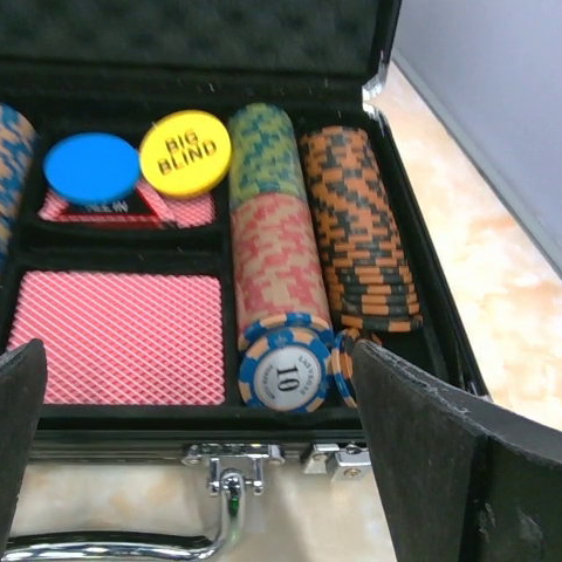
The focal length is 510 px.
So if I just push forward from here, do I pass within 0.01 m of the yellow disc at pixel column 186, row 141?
No.

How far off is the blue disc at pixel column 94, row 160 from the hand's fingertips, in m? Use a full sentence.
The gap from the gripper tips to the blue disc at pixel column 94, row 160 is around 0.163 m.

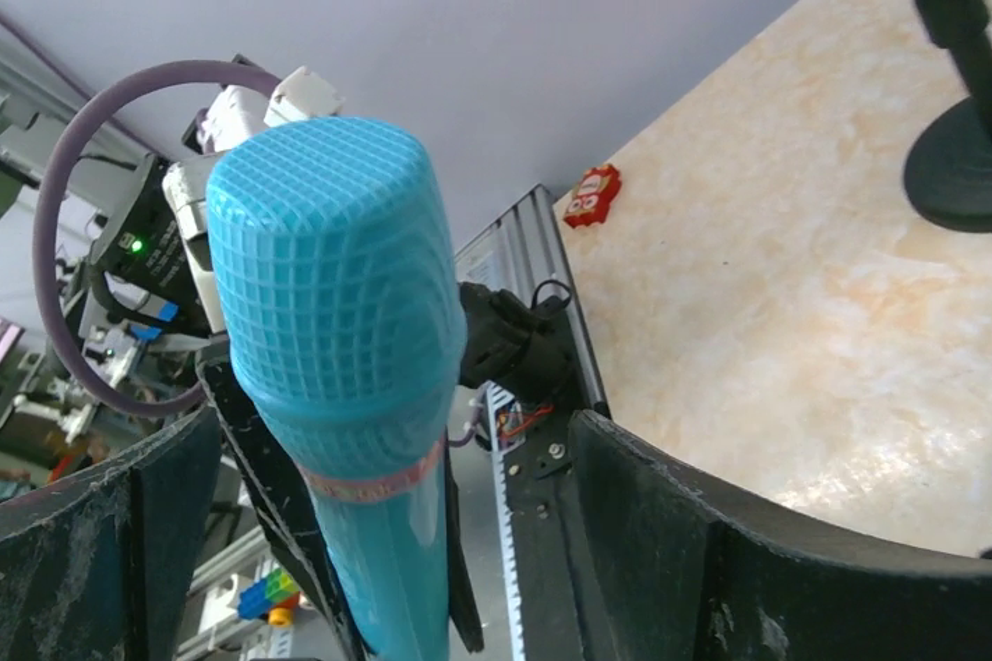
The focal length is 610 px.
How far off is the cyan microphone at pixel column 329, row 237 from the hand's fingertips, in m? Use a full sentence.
The gap from the gripper tips to the cyan microphone is around 0.076 m.

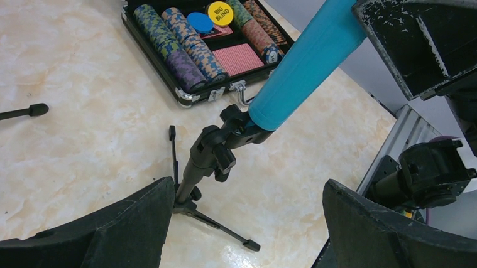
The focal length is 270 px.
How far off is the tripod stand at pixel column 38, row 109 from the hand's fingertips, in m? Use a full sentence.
The gap from the gripper tips to the tripod stand at pixel column 38, row 109 is around 0.332 m.

